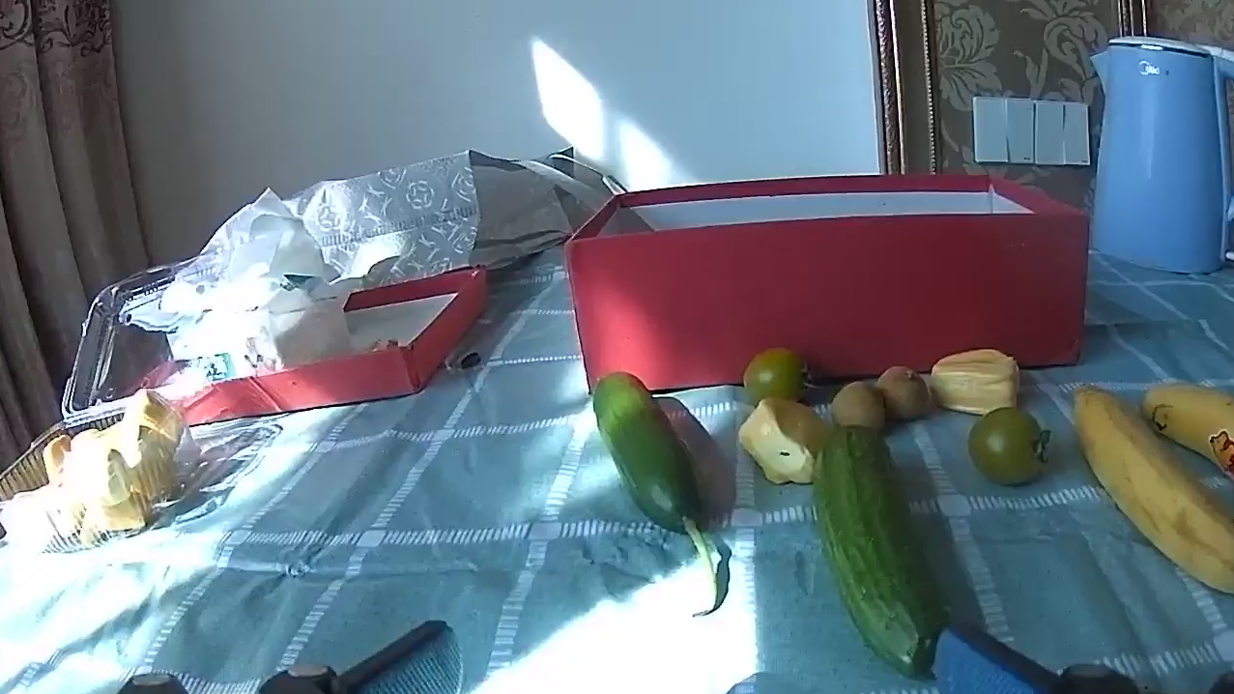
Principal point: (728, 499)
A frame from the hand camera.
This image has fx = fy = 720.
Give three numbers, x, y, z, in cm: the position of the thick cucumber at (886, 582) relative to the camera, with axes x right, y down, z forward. (6.1, 4.2, 22.6)
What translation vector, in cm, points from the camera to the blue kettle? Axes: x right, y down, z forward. (45.0, -24.0, 55.9)
